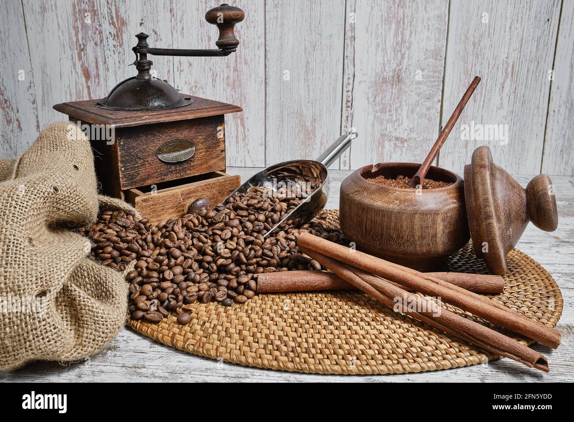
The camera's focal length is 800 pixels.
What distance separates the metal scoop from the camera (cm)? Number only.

73.5

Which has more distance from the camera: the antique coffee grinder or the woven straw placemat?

antique coffee grinder

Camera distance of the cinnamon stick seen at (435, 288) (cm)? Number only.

57.6

